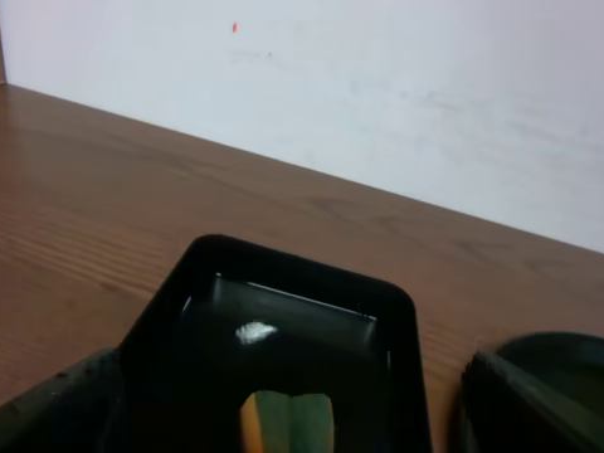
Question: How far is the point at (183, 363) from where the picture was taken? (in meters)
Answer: That's 0.278 m.

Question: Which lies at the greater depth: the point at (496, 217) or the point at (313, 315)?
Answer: I think the point at (496, 217).

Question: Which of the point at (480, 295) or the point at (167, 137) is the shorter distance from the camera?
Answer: The point at (480, 295) is the nearer one.

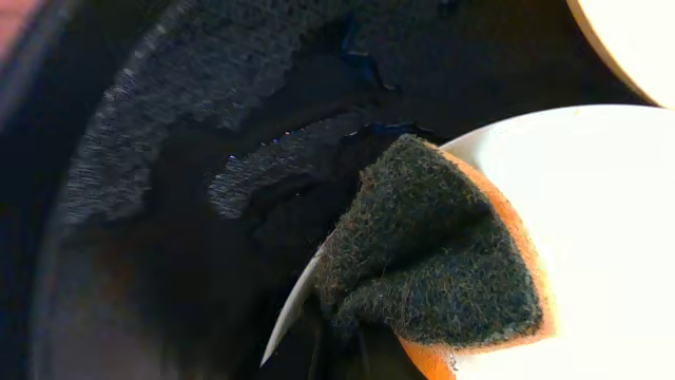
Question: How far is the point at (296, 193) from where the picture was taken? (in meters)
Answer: That's 0.108 m.

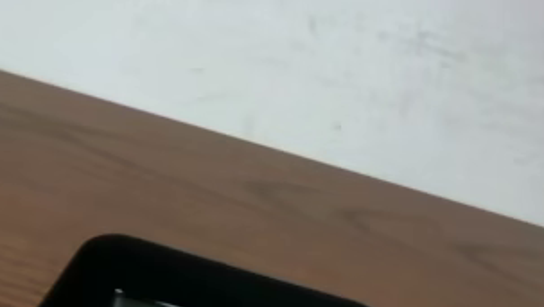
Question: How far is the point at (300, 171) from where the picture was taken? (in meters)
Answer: That's 0.576 m.

